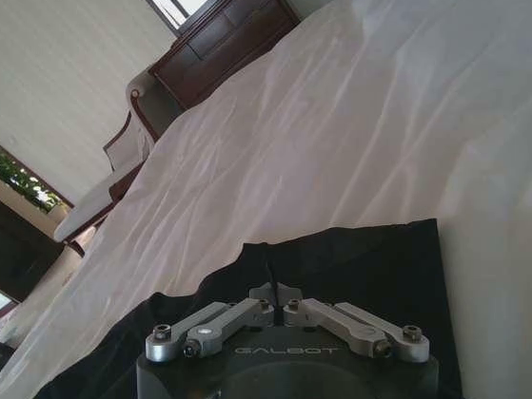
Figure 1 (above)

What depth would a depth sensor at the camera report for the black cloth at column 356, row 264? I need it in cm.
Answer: Close to 31.6 cm.
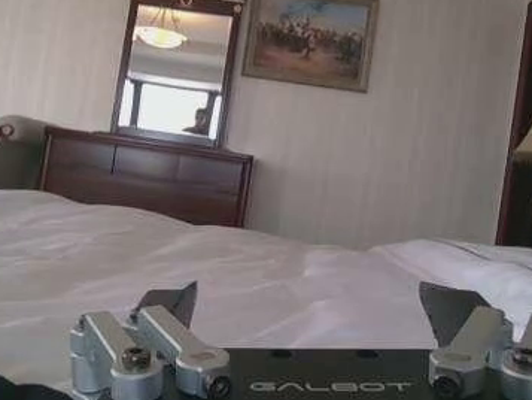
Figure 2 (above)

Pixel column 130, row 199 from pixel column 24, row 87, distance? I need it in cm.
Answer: About 117.8 cm apart.
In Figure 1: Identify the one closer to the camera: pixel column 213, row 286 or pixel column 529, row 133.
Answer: Pixel column 529, row 133 is closer to the camera.
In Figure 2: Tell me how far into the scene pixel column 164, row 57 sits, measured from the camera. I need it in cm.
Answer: Close to 367.0 cm.
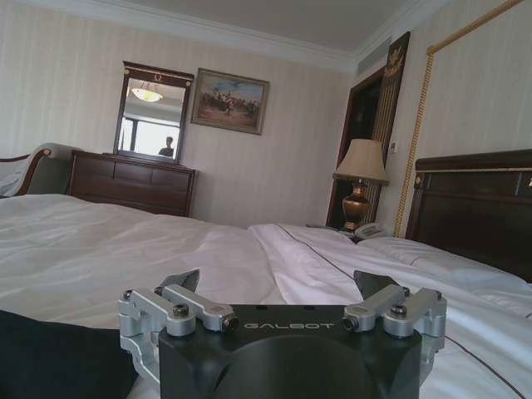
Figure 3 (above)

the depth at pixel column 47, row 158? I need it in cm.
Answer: I'd say 282.2 cm.
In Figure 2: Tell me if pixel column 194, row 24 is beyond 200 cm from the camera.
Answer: yes
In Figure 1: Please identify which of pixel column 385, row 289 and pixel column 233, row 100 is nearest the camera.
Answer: Pixel column 385, row 289 is closer to the camera.
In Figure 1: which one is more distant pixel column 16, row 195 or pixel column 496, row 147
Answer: Probably pixel column 16, row 195.
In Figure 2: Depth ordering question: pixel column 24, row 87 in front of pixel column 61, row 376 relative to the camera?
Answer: no
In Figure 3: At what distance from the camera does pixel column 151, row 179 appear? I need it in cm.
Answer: Depth: 316.1 cm.
